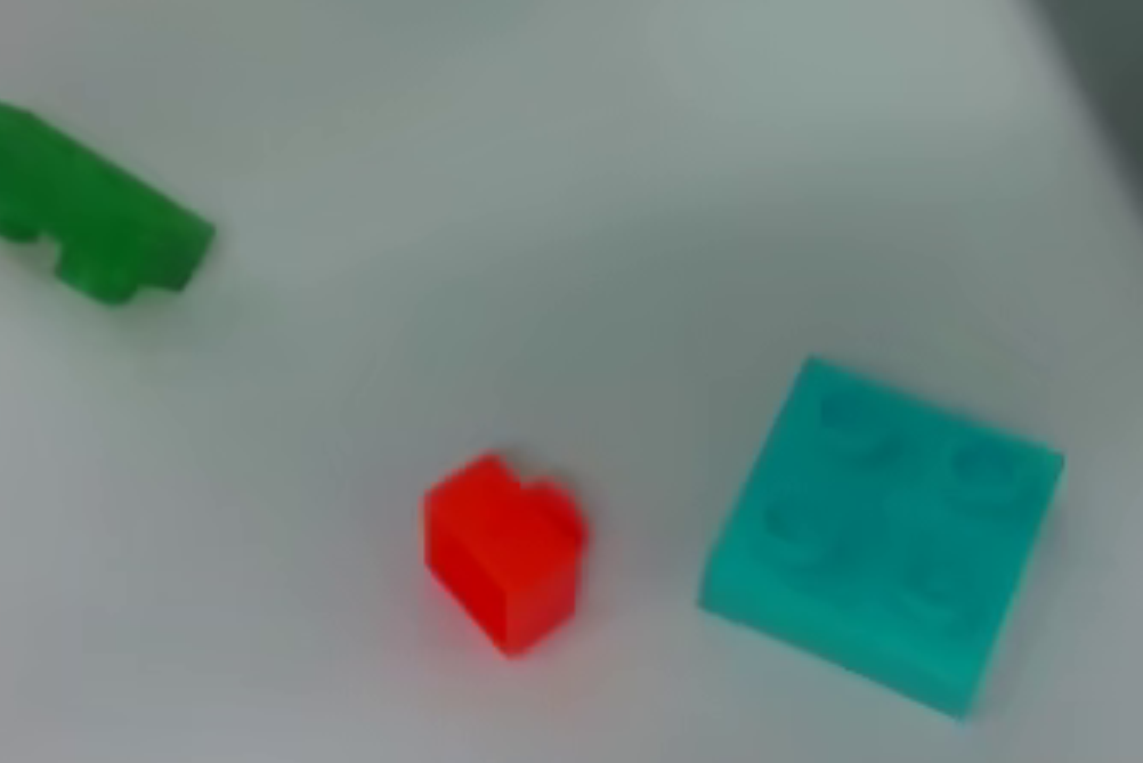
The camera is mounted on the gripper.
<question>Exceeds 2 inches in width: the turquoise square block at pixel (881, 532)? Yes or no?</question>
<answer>No.</answer>
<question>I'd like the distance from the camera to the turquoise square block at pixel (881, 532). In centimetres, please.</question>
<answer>22.7 centimetres.</answer>
